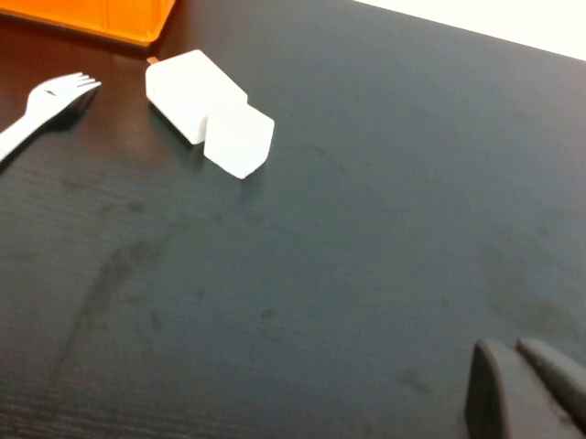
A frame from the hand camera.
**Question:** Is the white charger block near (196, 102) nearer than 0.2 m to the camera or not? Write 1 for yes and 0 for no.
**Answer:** 0

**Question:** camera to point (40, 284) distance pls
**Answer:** 0.283 m

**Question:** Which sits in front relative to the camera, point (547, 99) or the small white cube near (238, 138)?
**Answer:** The small white cube near (238, 138)

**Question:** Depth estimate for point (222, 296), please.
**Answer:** 0.299 m

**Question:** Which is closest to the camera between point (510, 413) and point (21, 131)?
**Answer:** Point (510, 413)

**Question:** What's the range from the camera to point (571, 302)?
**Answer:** 0.347 m

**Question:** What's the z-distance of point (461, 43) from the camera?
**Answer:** 0.504 m

